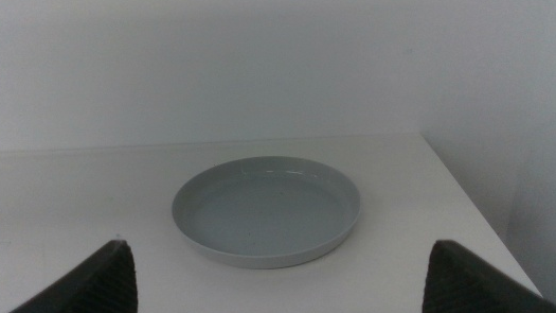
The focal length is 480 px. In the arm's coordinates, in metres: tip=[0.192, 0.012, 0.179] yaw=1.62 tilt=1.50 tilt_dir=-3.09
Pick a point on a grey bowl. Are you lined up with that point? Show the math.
Grey bowl: pixel (266, 210)
Where the gripper would land if it went straight down: below the image
Offset right in the image ≈ -0.002 m
Offset up in the image ≈ 0.324 m
Image right, in the arm's axes = (cos(yaw), sin(yaw)) = (cos(1.62), sin(1.62)) = (-0.049, 0.999)
Image up, in the arm's axes = (-sin(yaw), cos(yaw)) = (-0.999, -0.049)
Move = offset right × image right + offset up × image up = -0.002 × (-0.049, 0.999) + 0.324 × (-0.999, -0.049) = (-0.324, -0.018) m
Target = tip + move = (0.192, 0.012) + (-0.324, -0.018) = (-0.132, -0.006) m
Length of the move = √((-0.324)² + (-0.018)²) = 0.324 m
Lined up (within 0.02 m)? 0.324 ≥ 0.02, so no
